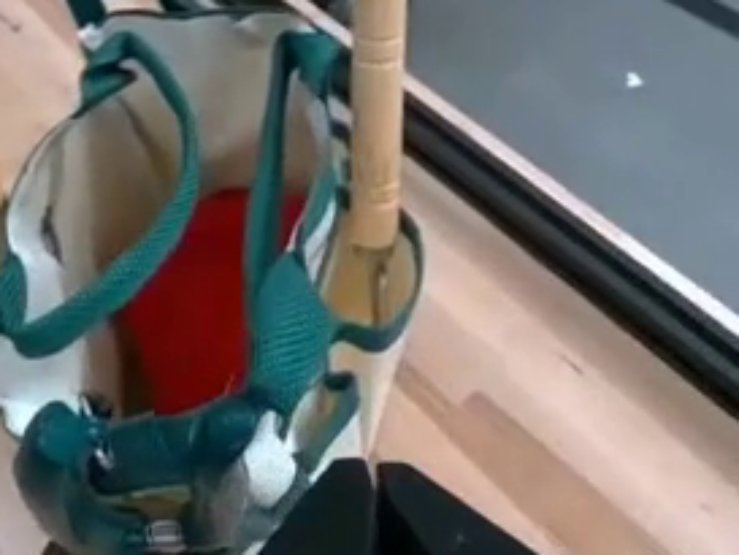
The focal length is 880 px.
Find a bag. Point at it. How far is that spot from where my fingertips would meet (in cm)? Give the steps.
Where the fingertips would meet: at (386, 493), depth ≈ 10.9 cm
Bag: at (161, 491), depth ≈ 21.3 cm
Forward = object depth - fingertip depth = 21.3 - 10.9 = 10.4 cm
Right of the fingertips ≈ -4.5 cm
Down from the fingertips ≈ 1.7 cm
Distance = sqrt(forward^2 + right^2 + down^2) = sqrt(10.4^2 + (-4.5)^2 + 1.7^2) = 11.5 cm
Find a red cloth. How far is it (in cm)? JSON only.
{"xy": [185, 318], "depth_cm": 34.5}
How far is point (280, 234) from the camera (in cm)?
27.8
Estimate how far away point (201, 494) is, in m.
0.206
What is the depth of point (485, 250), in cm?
43.1
